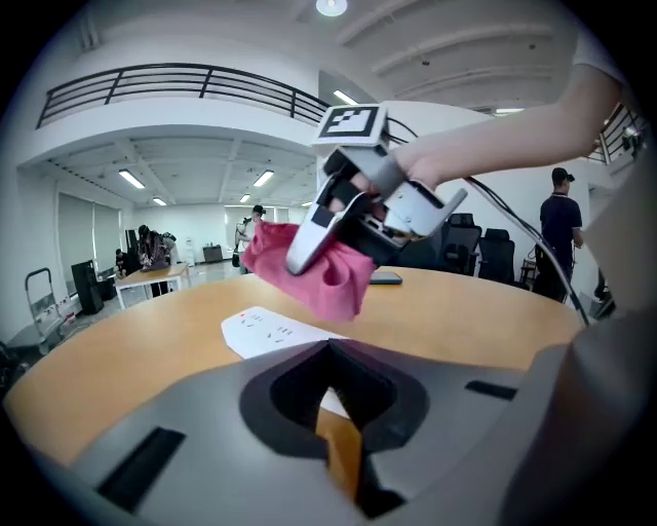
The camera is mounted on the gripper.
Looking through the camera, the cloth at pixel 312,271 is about 15.6 cm away.
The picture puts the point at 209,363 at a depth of 11.6 cm.
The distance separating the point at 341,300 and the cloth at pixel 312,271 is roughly 4.0 cm.
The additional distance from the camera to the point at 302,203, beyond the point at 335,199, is 494.8 cm.
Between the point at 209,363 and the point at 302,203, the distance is 547.1 cm.
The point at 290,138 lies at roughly 231.9 cm from the camera.
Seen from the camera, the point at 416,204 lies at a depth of 11.0 cm.
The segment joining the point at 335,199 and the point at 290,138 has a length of 316.5 cm.
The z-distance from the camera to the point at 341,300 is 14.6 cm.
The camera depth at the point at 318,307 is 15.6 cm.
